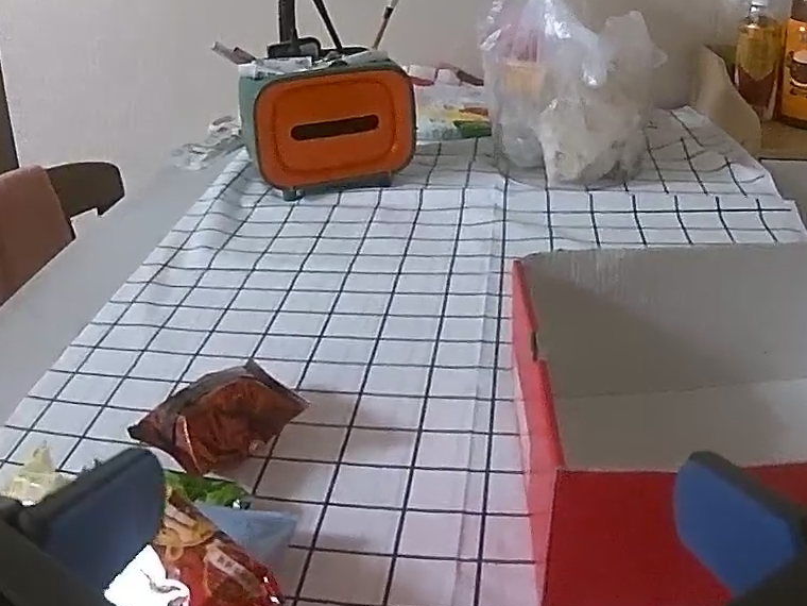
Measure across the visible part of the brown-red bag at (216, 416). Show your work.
True size ≈ 5.9 cm
Edge pixels: (191, 384), (248, 456)
Apparent size = sqrt((248 - 191)^2 + (456 - 384)^2) = 92 px
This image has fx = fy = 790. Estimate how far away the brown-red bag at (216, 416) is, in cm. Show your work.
Depth = focal length * true size / apparent size = 790 * 5.9 / 92 = 50.7 cm
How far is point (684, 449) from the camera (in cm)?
48.4
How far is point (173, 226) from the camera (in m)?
0.85
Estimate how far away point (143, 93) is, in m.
1.33
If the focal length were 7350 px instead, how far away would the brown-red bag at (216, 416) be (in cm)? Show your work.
Depth = focal length * true size / apparent size = 7350 * 5.9 / 92 = 471.4 cm
